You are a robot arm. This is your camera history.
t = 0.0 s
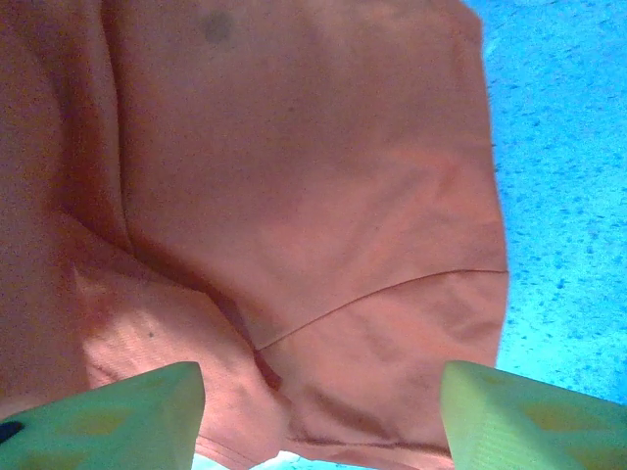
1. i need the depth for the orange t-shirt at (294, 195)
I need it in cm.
approx. 23.9 cm
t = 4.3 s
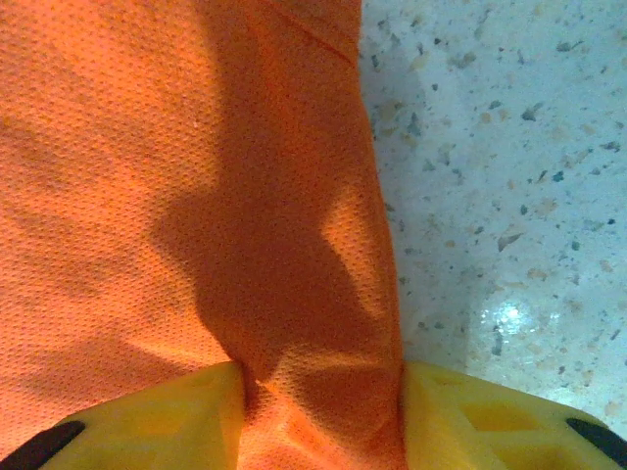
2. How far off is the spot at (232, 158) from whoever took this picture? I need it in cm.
approx. 7.7 cm
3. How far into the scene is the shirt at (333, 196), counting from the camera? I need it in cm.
approx. 7.5 cm
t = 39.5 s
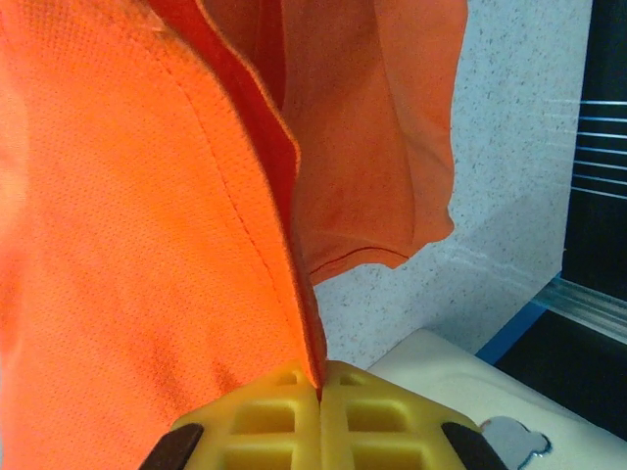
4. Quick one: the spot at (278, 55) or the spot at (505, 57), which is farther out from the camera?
the spot at (505, 57)
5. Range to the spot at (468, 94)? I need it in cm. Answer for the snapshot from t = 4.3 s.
approx. 7.3 cm
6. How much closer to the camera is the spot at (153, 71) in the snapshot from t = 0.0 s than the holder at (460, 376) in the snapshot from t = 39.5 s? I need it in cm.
6.0 cm
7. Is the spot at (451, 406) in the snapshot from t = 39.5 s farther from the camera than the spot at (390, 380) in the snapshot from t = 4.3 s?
yes
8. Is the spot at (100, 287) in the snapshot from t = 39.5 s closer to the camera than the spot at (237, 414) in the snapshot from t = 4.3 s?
no
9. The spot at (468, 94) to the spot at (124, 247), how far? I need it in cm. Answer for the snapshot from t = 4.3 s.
approx. 7.7 cm
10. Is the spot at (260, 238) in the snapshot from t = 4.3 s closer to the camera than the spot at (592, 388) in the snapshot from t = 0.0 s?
yes
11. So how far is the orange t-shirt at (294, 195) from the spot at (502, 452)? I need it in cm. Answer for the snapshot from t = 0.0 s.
approx. 19.1 cm
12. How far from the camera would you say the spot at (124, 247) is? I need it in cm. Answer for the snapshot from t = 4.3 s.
approx. 8.3 cm
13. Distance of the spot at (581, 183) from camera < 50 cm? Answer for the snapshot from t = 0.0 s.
yes
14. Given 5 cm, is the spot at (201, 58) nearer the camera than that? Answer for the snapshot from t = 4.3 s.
no
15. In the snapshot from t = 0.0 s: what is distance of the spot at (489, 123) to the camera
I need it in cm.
approx. 22.9 cm
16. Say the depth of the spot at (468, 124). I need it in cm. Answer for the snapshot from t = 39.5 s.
approx. 30.8 cm
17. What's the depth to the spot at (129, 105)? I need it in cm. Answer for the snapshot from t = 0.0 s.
approx. 24.7 cm
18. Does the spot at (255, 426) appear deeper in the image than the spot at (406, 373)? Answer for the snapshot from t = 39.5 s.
no
